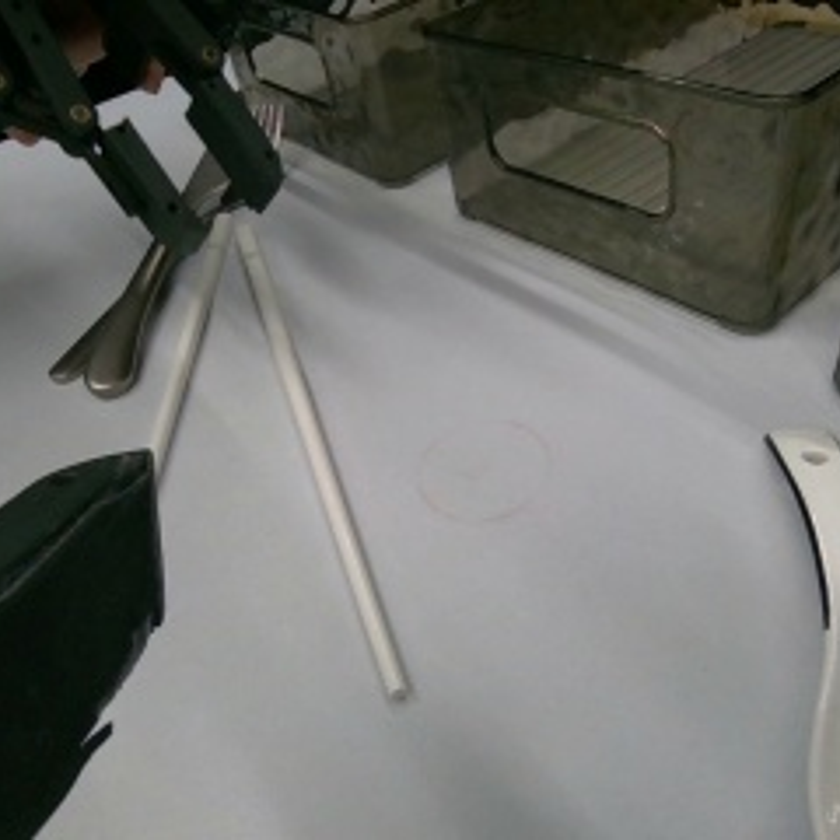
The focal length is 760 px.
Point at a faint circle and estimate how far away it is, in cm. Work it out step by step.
Pixel: (484, 467)
Edges: (421, 470), (547, 470)
Size in pixels = 547 − 421 = 126 px
Actual size ≈ 3.7 cm
Distance = focal length × actual size ÷ size in pixels = 760 × 3.7 ÷ 126 = 22.3 cm
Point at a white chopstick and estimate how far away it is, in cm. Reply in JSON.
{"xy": [288, 365], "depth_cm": 27.5}
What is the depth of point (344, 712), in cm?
17.8
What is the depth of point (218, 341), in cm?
29.7
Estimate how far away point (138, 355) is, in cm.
29.4
